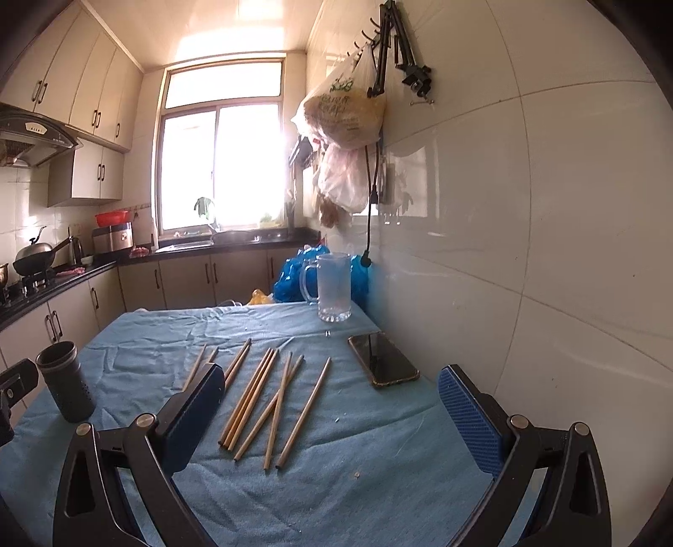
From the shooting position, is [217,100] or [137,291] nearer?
[137,291]

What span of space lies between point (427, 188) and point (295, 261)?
629 mm

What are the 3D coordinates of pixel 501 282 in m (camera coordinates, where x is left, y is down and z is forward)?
(-0.268, -0.012, 0.345)

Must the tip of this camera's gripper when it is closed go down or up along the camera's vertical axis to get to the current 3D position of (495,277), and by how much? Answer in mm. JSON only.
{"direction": "up", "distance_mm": 58}

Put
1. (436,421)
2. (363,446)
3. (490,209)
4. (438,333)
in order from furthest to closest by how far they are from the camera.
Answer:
(438,333)
(490,209)
(436,421)
(363,446)

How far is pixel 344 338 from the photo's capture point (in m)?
0.522

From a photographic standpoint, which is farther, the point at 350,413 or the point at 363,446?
the point at 350,413

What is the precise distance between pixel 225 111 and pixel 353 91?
1911 millimetres

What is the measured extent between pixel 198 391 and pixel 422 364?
60.2cm

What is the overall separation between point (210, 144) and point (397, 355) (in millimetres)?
2308

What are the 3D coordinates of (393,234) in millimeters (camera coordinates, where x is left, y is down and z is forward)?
(-171, -154, 689)

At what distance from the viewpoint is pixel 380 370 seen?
0.398 m

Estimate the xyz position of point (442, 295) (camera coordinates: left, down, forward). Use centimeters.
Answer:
(-23.2, 0.9, 50.6)

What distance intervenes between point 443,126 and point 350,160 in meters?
0.427

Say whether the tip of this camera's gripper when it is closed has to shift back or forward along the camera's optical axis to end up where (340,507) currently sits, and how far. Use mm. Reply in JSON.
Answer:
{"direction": "forward", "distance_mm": 48}

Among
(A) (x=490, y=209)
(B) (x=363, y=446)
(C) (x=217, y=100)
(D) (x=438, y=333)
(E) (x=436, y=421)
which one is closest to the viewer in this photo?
(B) (x=363, y=446)

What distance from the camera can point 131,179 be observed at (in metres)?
1.607

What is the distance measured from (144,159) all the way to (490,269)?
2.517 meters

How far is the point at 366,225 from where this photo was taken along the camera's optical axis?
863 millimetres

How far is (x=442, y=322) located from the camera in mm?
510

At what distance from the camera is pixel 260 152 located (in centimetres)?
195.7

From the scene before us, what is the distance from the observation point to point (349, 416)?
12.20 inches

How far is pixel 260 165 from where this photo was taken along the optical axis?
1989 mm

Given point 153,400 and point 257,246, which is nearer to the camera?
point 153,400

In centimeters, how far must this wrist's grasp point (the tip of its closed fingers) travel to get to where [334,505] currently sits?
17.2

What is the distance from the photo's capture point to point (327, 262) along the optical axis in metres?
0.589

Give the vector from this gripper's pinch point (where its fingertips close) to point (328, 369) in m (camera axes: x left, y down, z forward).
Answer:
(0.006, 0.095, 0.288)
